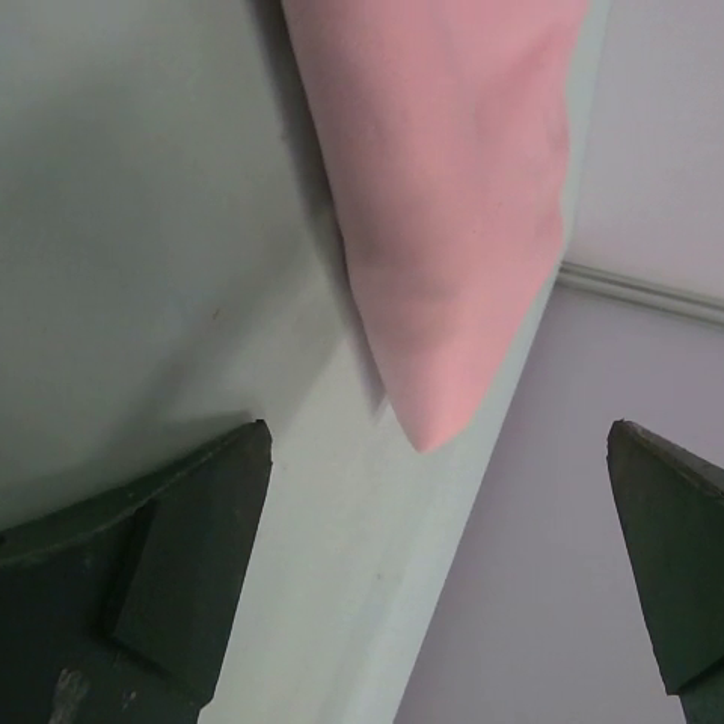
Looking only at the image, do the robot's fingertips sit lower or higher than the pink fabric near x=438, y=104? lower
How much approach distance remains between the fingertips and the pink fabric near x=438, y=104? approx. 47 mm
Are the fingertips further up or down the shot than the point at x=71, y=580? up
